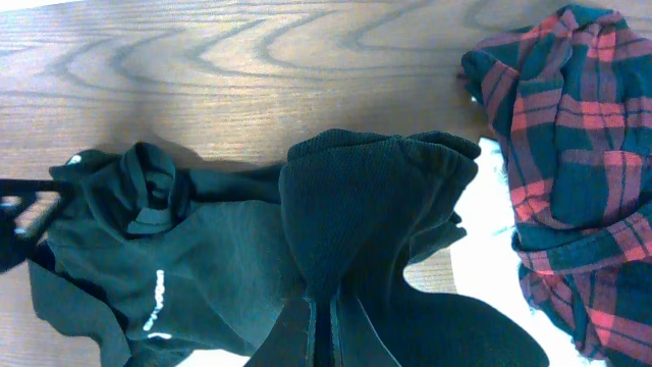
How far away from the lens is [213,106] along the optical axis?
401 mm

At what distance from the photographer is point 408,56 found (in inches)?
14.62

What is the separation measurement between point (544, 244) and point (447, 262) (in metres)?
0.093

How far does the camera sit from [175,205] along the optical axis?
0.367m

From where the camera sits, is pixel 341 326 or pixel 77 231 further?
pixel 77 231

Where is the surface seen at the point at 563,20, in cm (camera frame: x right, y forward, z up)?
(21.5, 29.2, 14.4)

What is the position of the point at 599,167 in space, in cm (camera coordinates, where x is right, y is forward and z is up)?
(22.4, 26.4, 1.2)

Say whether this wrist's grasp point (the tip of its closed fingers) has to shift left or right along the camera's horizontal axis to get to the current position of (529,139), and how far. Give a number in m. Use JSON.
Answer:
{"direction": "right", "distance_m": 0.178}

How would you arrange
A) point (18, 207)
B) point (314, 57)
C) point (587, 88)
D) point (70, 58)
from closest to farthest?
point (18, 207) < point (587, 88) < point (314, 57) < point (70, 58)

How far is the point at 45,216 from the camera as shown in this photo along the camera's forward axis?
26.5cm

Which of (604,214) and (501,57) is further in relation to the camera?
(501,57)

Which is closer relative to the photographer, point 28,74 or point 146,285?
point 146,285

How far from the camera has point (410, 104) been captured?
14.33 inches

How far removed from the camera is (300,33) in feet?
1.299

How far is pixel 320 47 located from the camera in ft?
1.278

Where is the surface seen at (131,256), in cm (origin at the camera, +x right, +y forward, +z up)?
(-21.4, 36.8, -8.3)

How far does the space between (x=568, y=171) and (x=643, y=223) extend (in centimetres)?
6.0

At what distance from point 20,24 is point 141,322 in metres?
0.452

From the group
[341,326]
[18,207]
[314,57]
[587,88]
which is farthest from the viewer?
[314,57]

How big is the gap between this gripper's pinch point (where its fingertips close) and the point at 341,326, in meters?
0.031

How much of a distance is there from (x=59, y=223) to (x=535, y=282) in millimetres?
485

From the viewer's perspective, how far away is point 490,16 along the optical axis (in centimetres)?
36.2

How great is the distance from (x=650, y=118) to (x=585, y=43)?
0.270 feet

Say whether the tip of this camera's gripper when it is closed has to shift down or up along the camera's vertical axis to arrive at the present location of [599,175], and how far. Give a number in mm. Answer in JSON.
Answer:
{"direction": "up", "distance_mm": 40}

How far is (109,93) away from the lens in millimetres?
427

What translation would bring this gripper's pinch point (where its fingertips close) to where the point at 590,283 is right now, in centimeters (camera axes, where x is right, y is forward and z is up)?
(21.1, 16.3, -4.6)

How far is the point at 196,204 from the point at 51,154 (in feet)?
0.766
